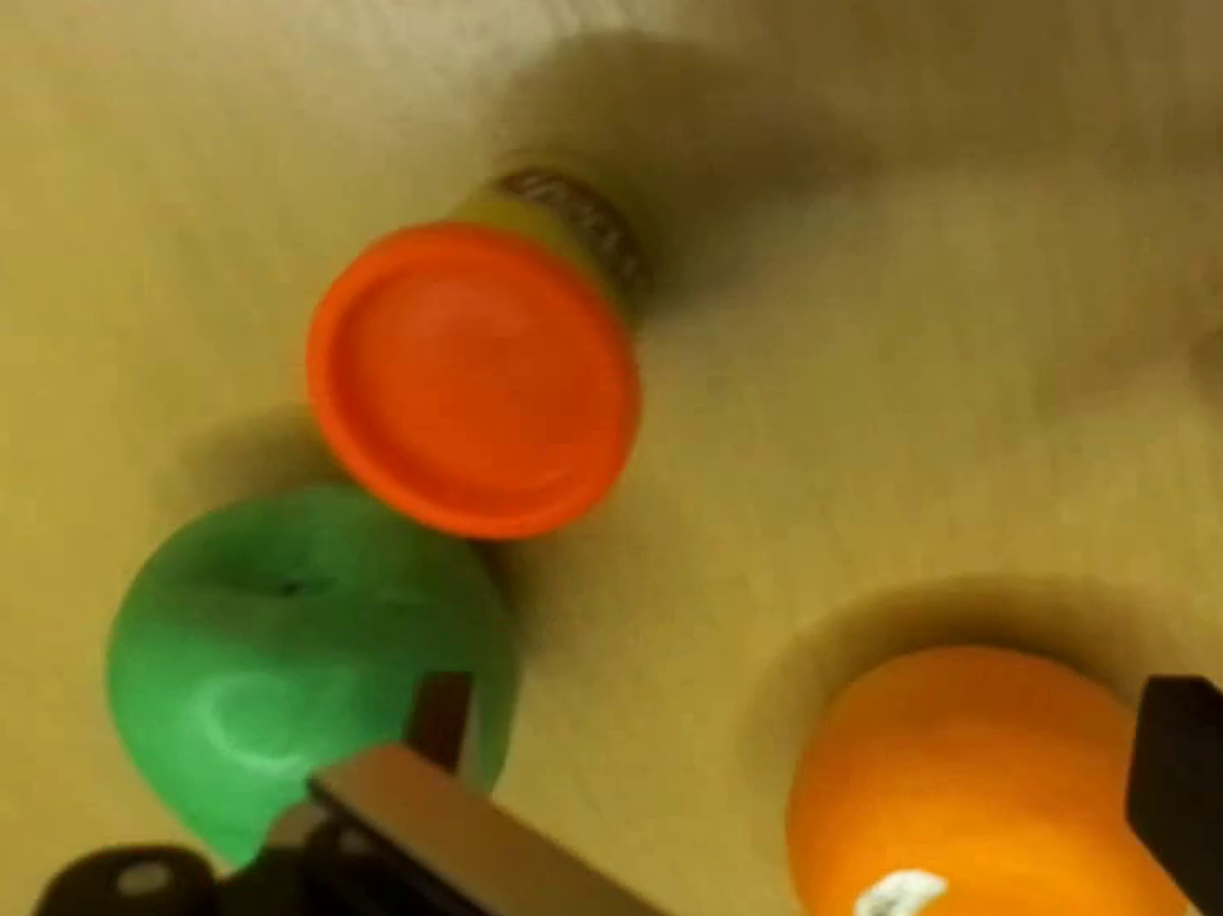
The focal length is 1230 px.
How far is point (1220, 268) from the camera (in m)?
0.198
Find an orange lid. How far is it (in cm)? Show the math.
Location: (473, 350)
Opposite edges: (327, 292), (620, 468)
Apparent span = √((620 - 327)² + (468 - 292)²) = 342 px
Real span ≈ 5.1 cm
Depth = focal length × real span / apparent span = 1230 × 5.1 / 342 = 18.3 cm
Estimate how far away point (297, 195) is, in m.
0.231
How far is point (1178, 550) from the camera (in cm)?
23.1
